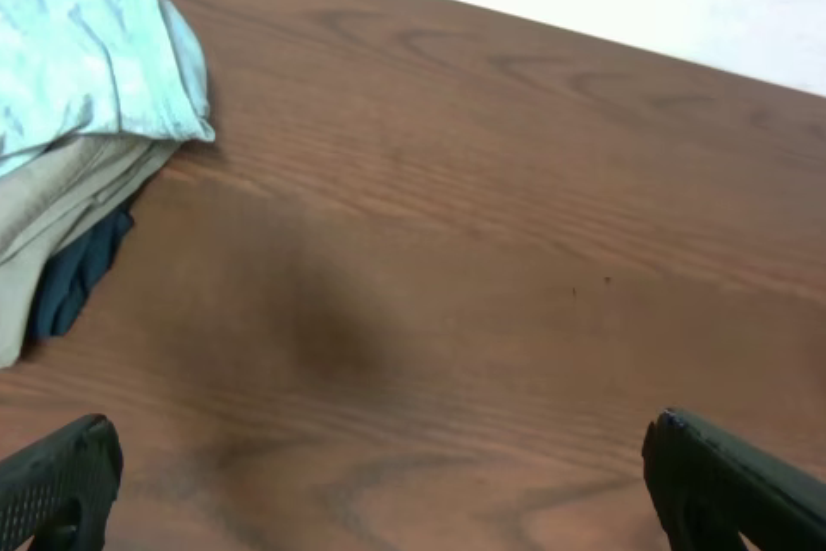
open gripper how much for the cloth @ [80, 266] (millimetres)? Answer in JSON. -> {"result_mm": 31}
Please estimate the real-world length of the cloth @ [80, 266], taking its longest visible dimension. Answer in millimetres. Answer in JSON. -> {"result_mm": 102}
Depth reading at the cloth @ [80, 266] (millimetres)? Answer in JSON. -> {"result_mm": 361}
